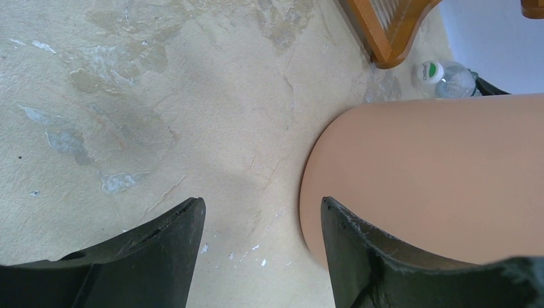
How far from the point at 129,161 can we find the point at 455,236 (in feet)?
0.69

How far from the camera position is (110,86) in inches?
6.50

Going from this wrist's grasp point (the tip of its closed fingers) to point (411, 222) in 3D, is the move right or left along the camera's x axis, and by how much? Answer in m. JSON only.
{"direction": "right", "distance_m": 0.100}

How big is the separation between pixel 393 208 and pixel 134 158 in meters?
0.18

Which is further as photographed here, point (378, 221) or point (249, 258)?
point (249, 258)

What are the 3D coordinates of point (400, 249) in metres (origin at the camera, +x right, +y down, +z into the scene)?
(0.036, 0.026, 0.079)

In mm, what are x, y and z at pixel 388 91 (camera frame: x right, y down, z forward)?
(156, -91, 382)

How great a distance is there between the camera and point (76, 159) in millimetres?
159

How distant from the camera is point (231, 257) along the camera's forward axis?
0.799 feet

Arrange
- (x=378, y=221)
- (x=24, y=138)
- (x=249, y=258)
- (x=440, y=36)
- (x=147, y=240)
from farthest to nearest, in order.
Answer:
(x=440, y=36)
(x=249, y=258)
(x=378, y=221)
(x=24, y=138)
(x=147, y=240)

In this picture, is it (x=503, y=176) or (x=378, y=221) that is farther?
(x=378, y=221)

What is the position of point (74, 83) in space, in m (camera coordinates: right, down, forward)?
(-0.113, -0.042, 0.154)

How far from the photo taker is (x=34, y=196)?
14.9 cm

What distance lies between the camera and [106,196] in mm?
172

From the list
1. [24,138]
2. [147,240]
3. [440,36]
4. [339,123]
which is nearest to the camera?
[147,240]

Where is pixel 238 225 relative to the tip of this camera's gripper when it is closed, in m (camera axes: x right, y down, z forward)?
(-0.026, 0.037, 0.095)

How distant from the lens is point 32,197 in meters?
0.15

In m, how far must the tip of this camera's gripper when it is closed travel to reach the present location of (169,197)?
0.09

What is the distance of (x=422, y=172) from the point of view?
186 millimetres

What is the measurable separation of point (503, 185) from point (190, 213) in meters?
0.17

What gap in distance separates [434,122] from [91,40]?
9.00 inches

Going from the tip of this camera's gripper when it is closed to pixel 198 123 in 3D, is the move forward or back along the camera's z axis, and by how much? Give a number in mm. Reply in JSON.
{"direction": "forward", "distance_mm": 58}

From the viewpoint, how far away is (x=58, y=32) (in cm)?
14.6

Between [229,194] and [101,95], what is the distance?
118 millimetres

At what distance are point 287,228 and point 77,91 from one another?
0.21 metres

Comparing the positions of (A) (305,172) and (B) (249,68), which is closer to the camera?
(B) (249,68)

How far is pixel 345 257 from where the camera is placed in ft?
0.33
